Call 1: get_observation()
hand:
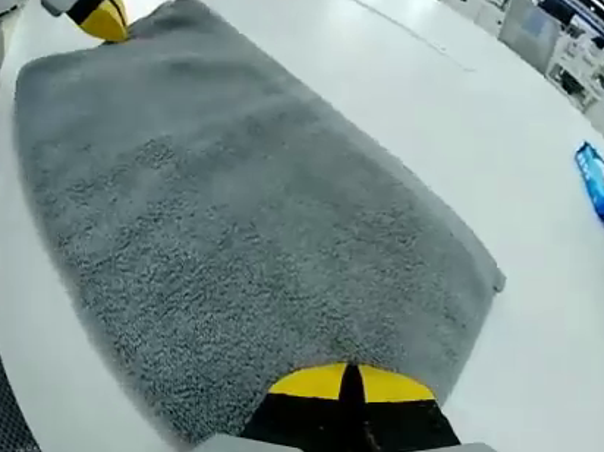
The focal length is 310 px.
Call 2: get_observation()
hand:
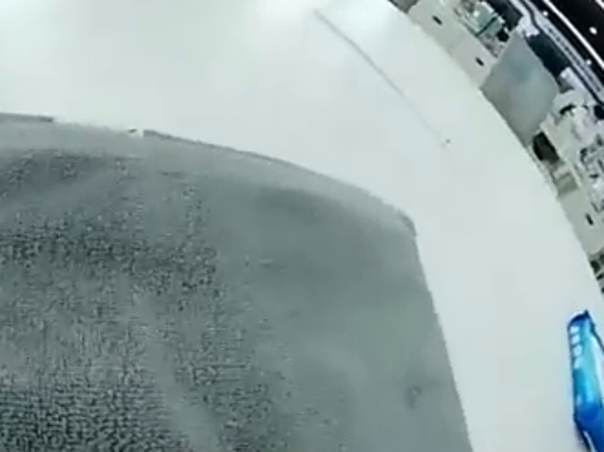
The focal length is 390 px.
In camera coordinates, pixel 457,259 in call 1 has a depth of 0.154 m.
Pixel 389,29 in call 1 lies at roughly 0.383 m from the camera.
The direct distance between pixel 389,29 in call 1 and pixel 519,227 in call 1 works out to 0.353 m.
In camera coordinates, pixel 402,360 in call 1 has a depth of 0.119 m.
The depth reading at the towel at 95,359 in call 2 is 0.096 m.
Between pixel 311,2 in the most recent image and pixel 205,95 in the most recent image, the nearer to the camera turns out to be pixel 205,95 in the most recent image.
